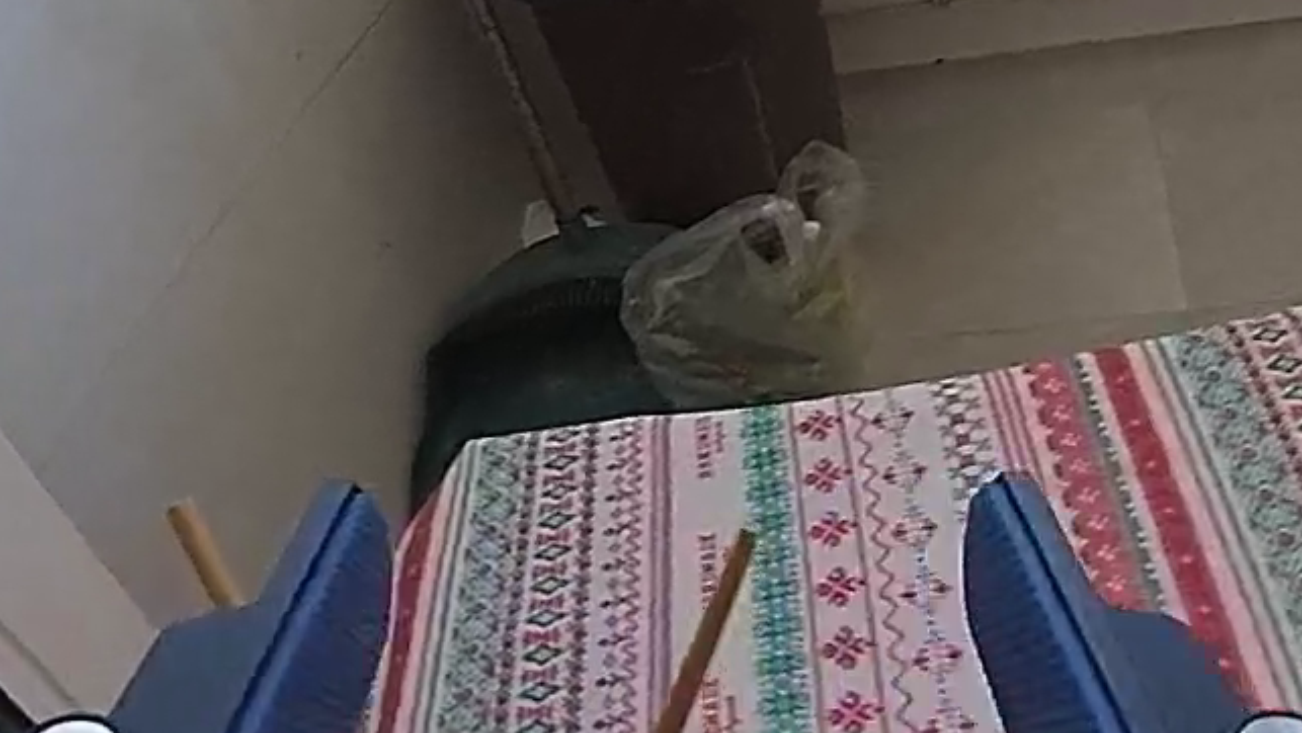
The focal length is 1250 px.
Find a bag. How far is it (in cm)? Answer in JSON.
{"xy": [742, 308], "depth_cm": 82.2}
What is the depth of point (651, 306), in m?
0.828
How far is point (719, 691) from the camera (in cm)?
42.0
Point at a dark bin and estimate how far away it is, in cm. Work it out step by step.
Position in the image: (697, 71)
Endpoints: (578, 109), (825, 32)
Span in pixels = √((825 - 578)² + (109 - 32)²) = 259 px
Real span ≈ 20.7 cm
Depth = focal length · real span / span in pixels = 1250 · 20.7 / 259 = 99.9 cm
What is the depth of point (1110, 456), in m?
0.454
